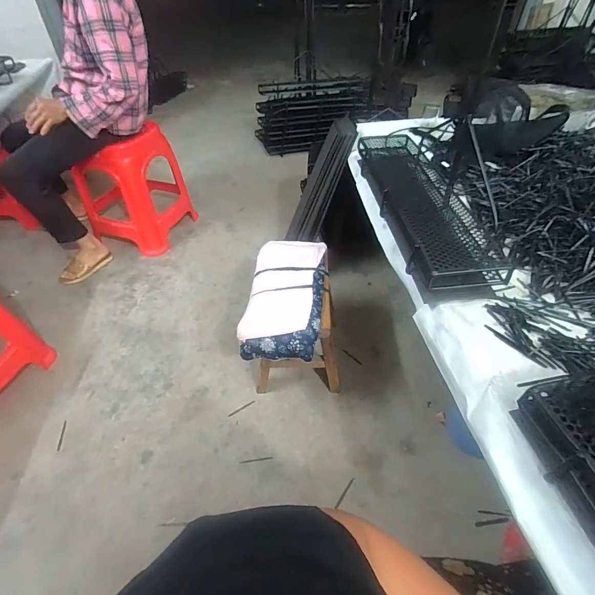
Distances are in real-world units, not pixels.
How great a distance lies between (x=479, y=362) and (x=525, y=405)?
10.3cm

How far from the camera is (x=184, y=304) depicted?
139.2 cm

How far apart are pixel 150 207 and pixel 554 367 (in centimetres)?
144.7

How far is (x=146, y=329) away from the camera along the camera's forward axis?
4.237 feet

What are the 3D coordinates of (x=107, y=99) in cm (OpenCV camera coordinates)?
(-59.9, -62.5, 113.6)

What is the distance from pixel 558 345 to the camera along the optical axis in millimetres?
600

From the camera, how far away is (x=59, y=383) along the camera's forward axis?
3.717 ft

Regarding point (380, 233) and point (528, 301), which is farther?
point (380, 233)

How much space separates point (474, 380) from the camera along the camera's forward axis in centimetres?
57.8

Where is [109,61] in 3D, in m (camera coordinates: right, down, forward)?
(-0.564, -0.706, 1.081)

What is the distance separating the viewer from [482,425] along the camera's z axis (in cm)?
54.3

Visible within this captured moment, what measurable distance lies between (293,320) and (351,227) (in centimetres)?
75.6

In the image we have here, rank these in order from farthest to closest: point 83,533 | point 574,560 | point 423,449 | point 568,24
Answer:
point 568,24
point 423,449
point 83,533
point 574,560

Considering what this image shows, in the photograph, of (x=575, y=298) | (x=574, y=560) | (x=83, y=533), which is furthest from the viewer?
(x=83, y=533)

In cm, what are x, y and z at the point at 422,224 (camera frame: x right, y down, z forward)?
(25.2, -14.8, 72.9)

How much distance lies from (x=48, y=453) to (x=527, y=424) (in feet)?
3.71

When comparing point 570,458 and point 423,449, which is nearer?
point 570,458

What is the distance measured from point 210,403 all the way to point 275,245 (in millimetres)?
518

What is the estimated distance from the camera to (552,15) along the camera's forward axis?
6.696 ft

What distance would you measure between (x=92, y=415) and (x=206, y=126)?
2032 millimetres

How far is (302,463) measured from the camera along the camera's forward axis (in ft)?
3.20

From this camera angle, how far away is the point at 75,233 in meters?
1.42

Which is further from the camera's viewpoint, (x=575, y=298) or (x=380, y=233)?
(x=380, y=233)
